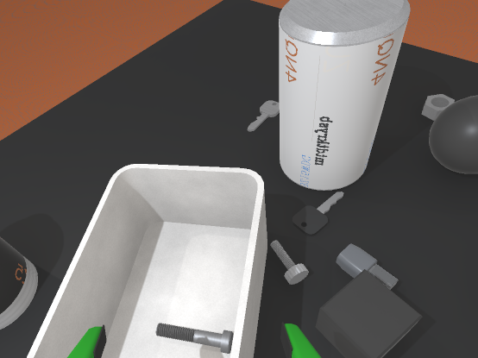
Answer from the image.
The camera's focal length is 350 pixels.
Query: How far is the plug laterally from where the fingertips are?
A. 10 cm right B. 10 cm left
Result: A
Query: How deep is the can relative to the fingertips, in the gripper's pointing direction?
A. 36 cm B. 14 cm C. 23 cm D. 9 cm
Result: D
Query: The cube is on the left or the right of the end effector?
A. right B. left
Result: A
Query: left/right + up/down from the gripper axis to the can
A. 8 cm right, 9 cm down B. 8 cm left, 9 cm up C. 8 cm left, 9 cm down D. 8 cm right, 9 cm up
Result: D
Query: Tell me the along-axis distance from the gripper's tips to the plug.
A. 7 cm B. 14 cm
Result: A
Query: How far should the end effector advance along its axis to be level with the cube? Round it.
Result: 3 cm.
